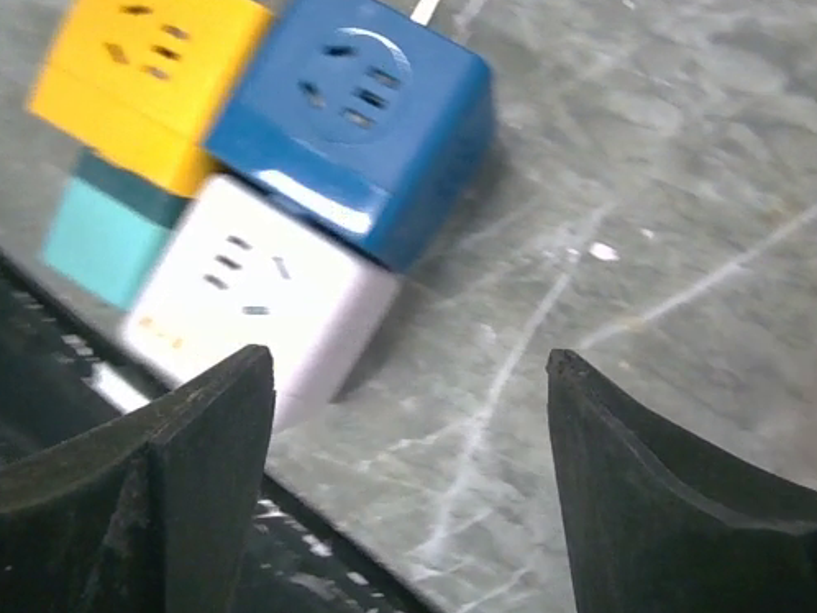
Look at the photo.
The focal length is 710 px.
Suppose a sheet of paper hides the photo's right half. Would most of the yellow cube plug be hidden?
No
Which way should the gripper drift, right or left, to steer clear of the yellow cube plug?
Right
